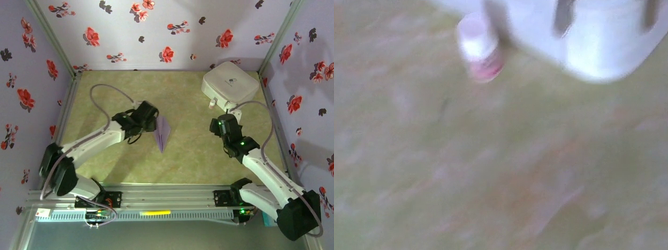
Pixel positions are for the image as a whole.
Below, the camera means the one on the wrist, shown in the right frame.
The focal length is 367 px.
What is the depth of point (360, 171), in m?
0.29
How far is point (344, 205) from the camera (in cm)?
27.8
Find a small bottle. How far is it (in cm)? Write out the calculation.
Pixel: (478, 48)
Opposite edges: (468, 14), (490, 79)
Apparent span = sqrt((490 - 468)^2 + (79 - 14)^2) = 69 px
True span: about 5.7 cm
Depth = focal length * true span / apparent span = 367 * 5.7 / 69 = 30.3 cm
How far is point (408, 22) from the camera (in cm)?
36.0
